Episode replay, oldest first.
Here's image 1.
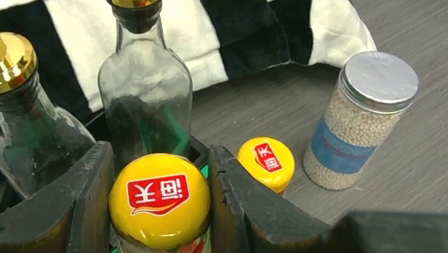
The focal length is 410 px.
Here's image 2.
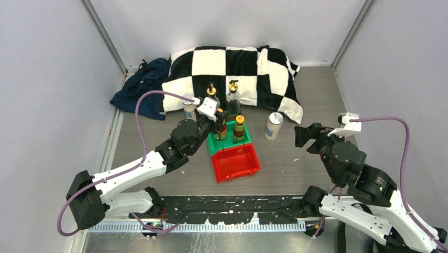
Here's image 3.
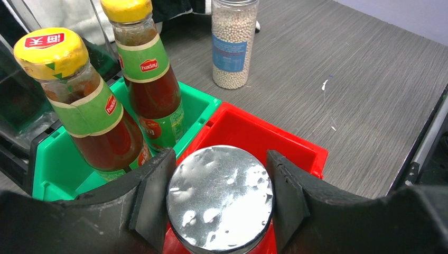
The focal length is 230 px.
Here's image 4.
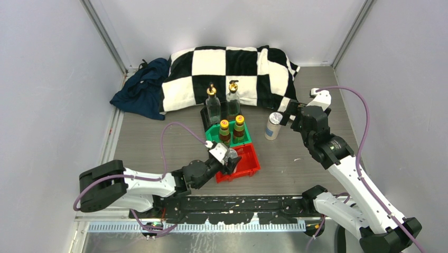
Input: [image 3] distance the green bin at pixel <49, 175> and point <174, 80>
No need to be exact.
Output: They're about 16cm apart.
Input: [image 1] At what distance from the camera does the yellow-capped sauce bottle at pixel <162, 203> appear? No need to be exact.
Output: Somewhere near 12cm.
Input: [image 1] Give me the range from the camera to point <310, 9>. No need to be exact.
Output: 44cm, roughly.
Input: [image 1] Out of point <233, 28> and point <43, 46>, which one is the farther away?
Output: Looks like point <233, 28>.
